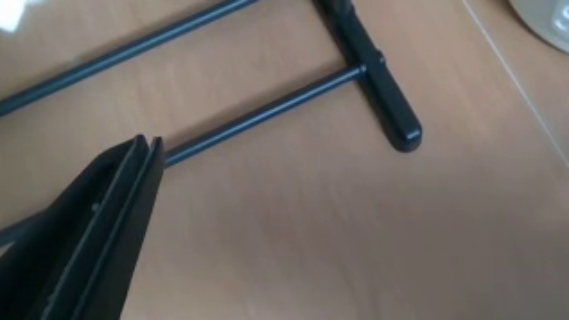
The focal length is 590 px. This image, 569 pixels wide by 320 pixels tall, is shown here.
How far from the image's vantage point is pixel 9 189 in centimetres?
76.2

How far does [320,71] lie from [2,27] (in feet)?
1.441

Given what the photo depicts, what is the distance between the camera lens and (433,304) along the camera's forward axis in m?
0.678

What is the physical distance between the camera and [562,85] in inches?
29.54

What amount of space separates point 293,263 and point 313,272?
0.026 metres

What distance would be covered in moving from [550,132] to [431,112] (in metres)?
0.155

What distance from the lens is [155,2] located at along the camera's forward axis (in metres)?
0.831

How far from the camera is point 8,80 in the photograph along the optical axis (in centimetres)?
80.8

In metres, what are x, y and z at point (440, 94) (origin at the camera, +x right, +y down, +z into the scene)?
(0.206, -0.086, 0.760)

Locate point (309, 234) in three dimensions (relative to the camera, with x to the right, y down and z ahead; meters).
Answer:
(0.032, 0.091, 0.717)

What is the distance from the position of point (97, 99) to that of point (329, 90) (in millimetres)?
305

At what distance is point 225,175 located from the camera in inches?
29.51

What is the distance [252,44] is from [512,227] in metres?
0.415

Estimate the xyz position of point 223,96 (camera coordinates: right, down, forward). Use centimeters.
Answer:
(-7.8, -8.3, 78.1)

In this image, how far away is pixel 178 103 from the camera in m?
0.783

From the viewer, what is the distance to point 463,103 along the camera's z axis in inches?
29.70

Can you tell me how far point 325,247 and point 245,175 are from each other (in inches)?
5.40

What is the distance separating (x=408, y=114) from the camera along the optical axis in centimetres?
72.4
